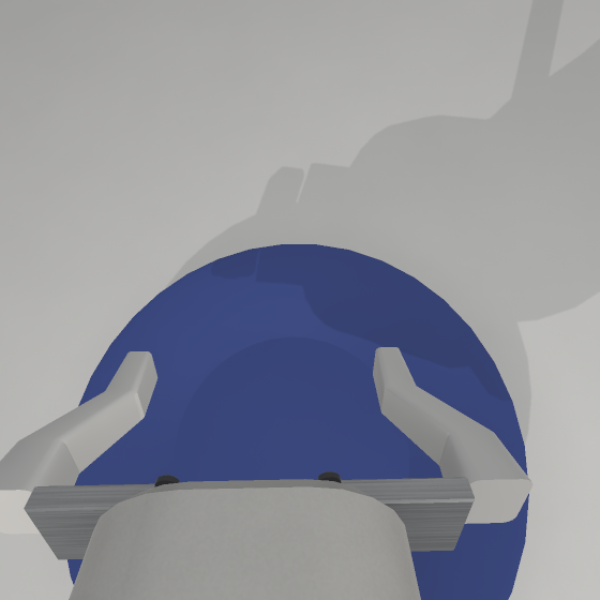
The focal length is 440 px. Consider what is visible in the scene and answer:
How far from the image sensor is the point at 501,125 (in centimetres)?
23.0

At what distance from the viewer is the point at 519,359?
18.5 centimetres

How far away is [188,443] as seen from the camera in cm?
18.8

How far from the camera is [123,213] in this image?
9.69 inches

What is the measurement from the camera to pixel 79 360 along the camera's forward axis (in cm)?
21.6

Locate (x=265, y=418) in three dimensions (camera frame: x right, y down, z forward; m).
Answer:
(-0.015, 0.050, 0.187)

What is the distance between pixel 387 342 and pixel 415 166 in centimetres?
10.0

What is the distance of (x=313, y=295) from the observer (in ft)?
0.643

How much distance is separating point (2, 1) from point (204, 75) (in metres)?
0.206

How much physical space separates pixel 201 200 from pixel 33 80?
17.2 cm

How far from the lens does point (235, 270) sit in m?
0.198

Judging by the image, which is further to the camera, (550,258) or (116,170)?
(116,170)

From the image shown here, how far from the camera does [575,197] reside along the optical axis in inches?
8.21

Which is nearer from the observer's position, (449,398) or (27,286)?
(449,398)

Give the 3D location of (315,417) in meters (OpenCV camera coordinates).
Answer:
(0.006, 0.049, 0.184)

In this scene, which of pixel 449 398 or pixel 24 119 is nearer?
pixel 449 398

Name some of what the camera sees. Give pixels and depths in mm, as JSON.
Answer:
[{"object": "plate", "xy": [309, 390], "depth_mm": 189}]

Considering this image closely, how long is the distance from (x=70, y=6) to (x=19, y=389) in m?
0.288
